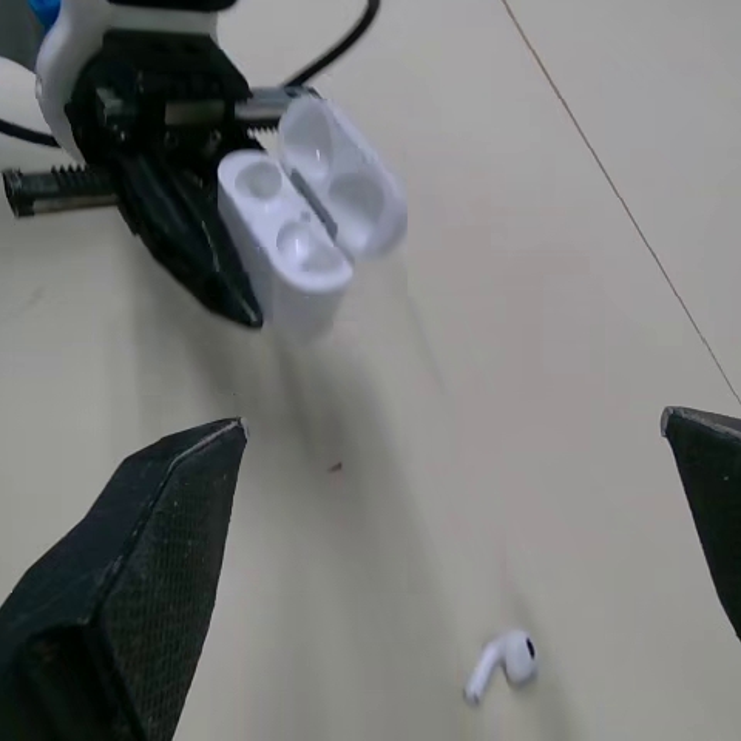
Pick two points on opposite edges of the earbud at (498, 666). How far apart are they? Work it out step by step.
Actual size: about 2.8 cm
Opposite edges: (468, 681), (535, 648)
Apparent size = sqrt((535 - 468)^2 + (681 - 648)^2) = 75 px
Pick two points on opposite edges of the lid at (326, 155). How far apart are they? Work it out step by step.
Actual size: about 5.4 cm
Opposite edges: (291, 105), (391, 248)
Apparent size = sqrt((391 - 291)^2 + (248 - 105)^2) = 174 px
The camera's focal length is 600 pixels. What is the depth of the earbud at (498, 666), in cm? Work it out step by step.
Depth = focal length * actual size / apparent size = 600 * 2.8 / 75 = 22.4 cm
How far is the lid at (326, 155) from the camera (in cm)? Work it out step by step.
Depth = focal length * actual size / apparent size = 600 * 5.4 / 174 = 18.6 cm
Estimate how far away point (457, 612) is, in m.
0.229
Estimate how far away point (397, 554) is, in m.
0.236
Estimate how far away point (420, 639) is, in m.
0.221
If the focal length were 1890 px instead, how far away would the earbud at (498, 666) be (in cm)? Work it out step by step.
Depth = focal length * actual size / apparent size = 1890 * 2.8 / 75 = 70.6 cm
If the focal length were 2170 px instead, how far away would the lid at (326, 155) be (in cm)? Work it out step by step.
Depth = focal length * actual size / apparent size = 2170 * 5.4 / 174 = 67.3 cm
